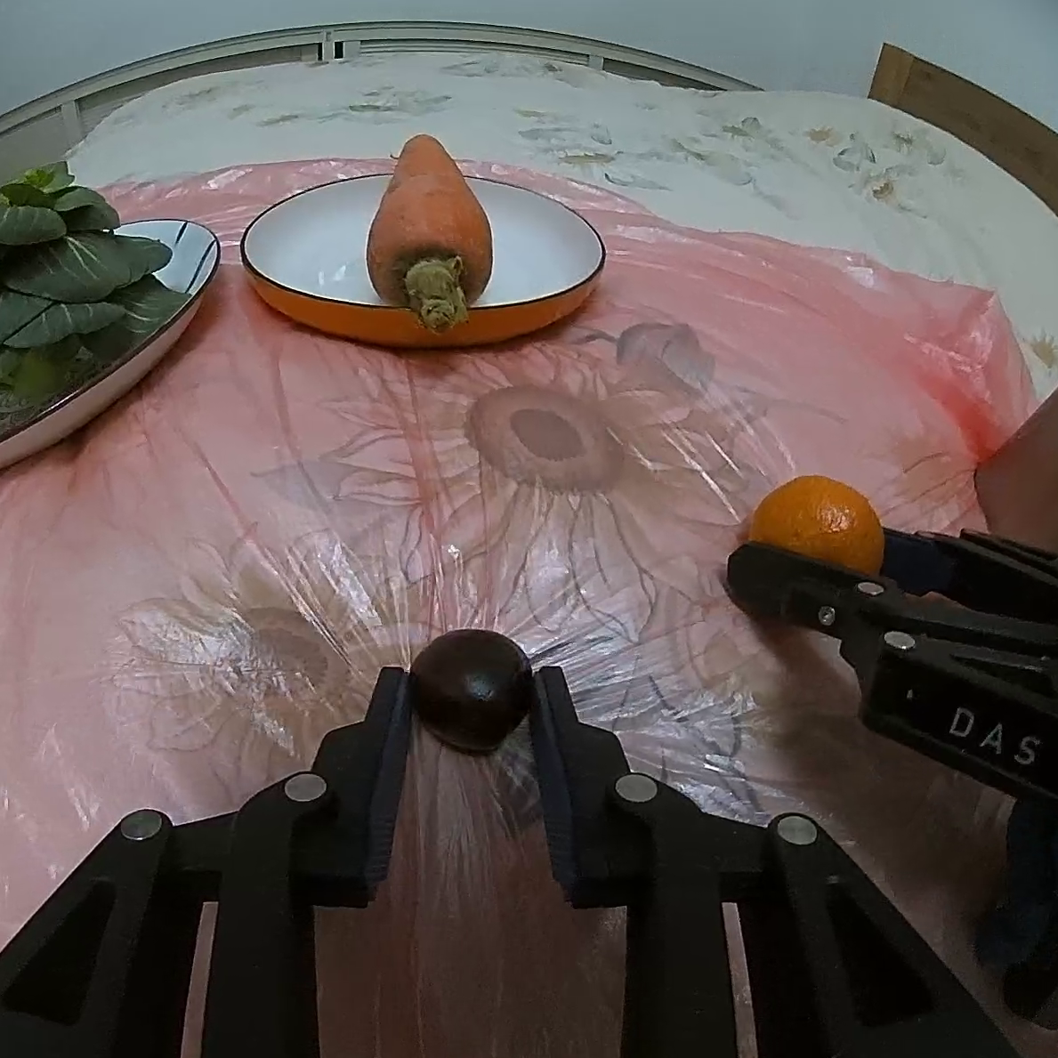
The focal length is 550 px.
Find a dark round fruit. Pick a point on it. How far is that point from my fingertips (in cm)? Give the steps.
Where the fingertips would meet: at (464, 686), depth ~ 13.1 cm
Dark round fruit: at (470, 680), depth ~ 10.8 cm
Forward = object depth - fingertip depth = 10.8 - 13.1 = -2.3 cm
Right of the fingertips ~ 0.1 cm
Down from the fingertips ~ -0.7 cm
Straight-line distance = sqrt(forward**2 + right**2 + down**2) = sqrt((-2.3)**2 + 0.1**2 + (-0.7)**2) = 2.4 cm
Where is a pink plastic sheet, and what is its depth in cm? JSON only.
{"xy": [143, 616], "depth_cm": 11.6}
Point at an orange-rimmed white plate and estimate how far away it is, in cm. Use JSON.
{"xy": [302, 250], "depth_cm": 21.4}
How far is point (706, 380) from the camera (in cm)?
20.0
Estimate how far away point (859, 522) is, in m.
0.124
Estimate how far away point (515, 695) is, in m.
0.109
